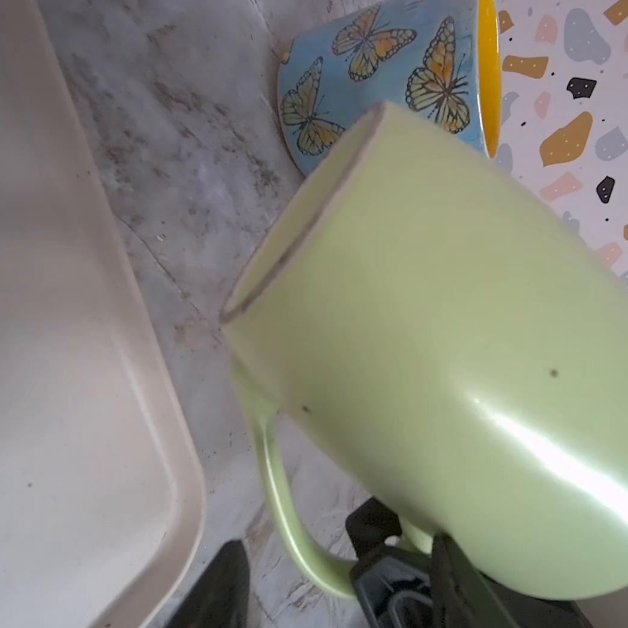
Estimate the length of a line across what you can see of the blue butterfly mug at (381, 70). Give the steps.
Physical size ≈ 13.0 cm
Opposite edges: (278, 80), (499, 59)
Size in pixels = √((499 − 278)² + (80 − 59)²) = 222 px
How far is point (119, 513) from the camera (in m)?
0.156
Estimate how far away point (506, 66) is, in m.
0.477
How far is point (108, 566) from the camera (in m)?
0.153
